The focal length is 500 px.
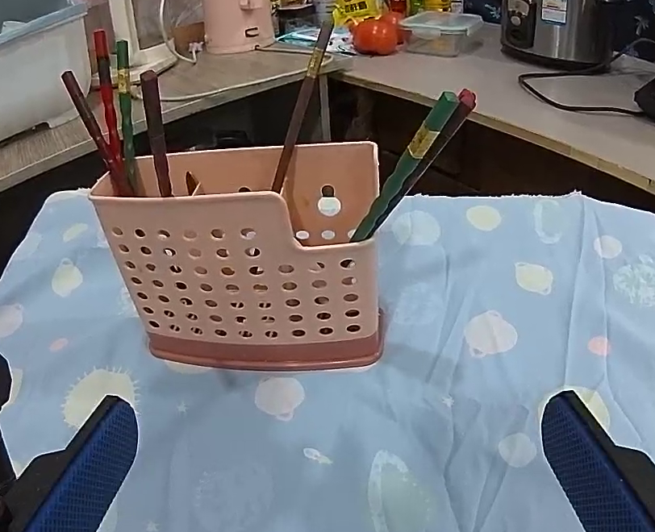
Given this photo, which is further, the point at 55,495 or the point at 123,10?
the point at 123,10

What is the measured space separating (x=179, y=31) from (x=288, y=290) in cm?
92.2

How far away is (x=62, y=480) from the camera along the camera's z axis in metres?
0.069

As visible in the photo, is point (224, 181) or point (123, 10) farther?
point (123, 10)

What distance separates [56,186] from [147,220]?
51.2 cm

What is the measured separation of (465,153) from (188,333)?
666 millimetres

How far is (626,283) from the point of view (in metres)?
0.381

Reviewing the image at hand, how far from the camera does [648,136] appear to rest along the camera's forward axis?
0.601m

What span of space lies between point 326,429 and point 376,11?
38.99 inches

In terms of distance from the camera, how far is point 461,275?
422mm

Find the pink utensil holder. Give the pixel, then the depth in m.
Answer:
(240, 269), 0.314 m

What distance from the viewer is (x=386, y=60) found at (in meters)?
0.925

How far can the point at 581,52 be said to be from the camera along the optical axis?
0.817 meters

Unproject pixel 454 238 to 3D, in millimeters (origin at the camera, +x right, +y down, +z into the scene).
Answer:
(119, -25, 458)

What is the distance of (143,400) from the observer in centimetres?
34.6

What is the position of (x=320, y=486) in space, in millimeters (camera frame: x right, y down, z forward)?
(-5, 134, 284)

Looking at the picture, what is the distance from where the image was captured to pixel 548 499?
25.2cm

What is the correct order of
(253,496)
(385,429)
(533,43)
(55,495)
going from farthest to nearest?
(533,43) → (385,429) → (253,496) → (55,495)
